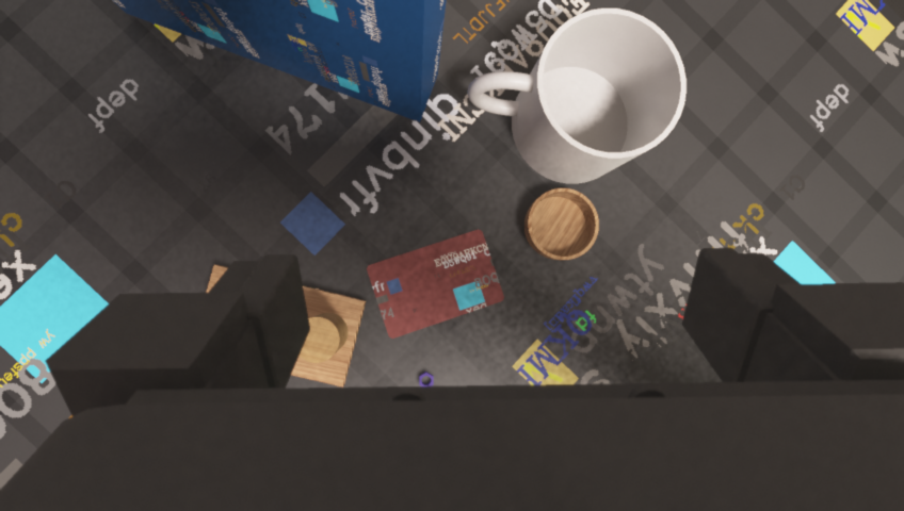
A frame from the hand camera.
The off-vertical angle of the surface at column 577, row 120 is 90 degrees.
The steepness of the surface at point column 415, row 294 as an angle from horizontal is 0 degrees.
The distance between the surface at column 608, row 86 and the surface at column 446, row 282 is 18.6 cm.
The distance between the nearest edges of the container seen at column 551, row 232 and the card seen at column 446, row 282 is 2.8 cm.
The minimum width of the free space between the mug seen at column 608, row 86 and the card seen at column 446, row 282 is 5.9 cm.
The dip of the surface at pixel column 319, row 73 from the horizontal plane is 90 degrees.
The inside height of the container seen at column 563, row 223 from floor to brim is 1.6 cm.
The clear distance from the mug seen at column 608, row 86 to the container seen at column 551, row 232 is 0.8 cm.
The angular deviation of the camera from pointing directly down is 5 degrees.
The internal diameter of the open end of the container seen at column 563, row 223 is 4.5 cm.
